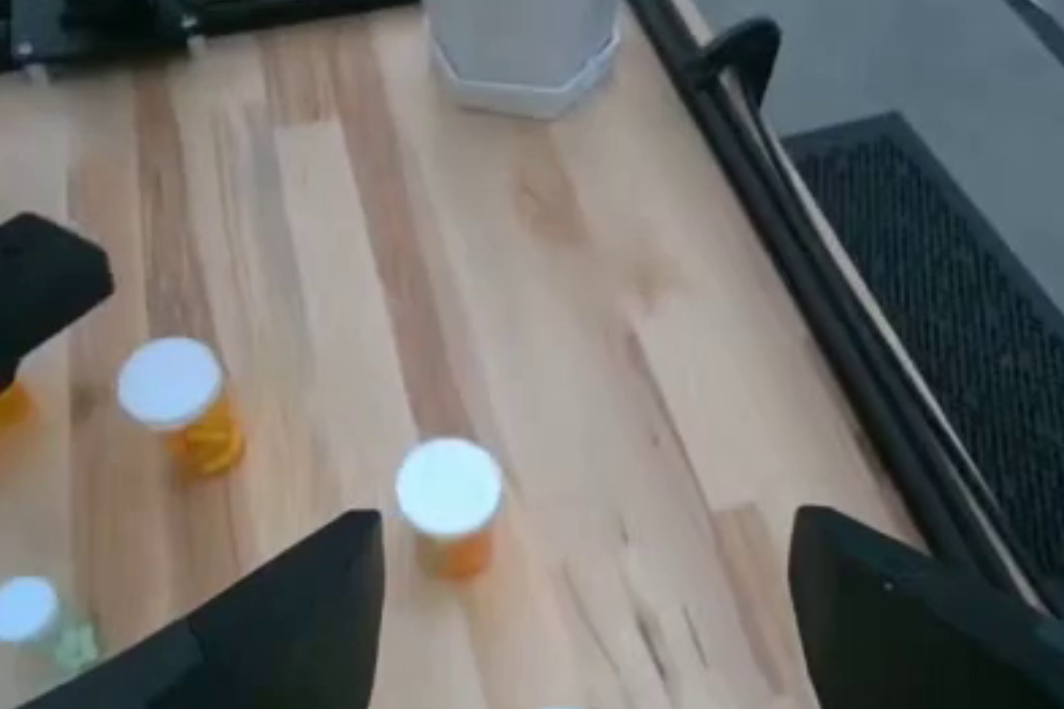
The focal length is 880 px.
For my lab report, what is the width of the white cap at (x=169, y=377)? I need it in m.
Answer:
around 0.047 meters
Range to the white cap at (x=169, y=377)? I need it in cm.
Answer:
around 40.0 centimeters
